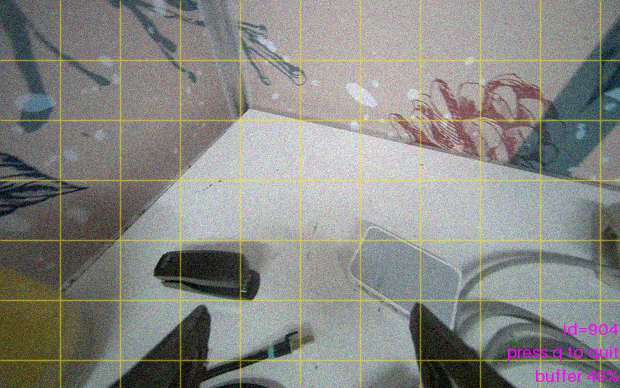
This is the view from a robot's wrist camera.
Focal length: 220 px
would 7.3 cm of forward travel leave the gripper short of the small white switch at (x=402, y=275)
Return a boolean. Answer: True
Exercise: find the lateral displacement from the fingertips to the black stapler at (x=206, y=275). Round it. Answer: Left: 10 cm.
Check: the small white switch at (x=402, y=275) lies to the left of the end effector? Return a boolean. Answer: False
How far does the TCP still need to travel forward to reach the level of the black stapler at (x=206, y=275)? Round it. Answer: Approx. 9 cm.
